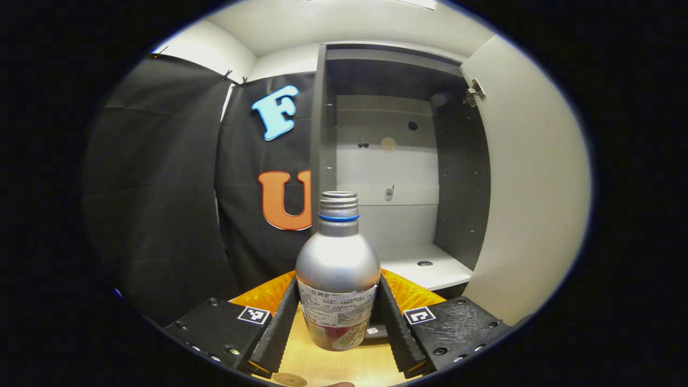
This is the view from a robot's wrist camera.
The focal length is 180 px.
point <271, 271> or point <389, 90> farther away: point <271, 271>
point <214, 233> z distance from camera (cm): 64.1
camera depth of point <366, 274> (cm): 8.6
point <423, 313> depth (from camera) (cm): 6.1
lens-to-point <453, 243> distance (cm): 39.0
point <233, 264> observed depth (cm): 71.0
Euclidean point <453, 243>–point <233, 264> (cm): 96.9
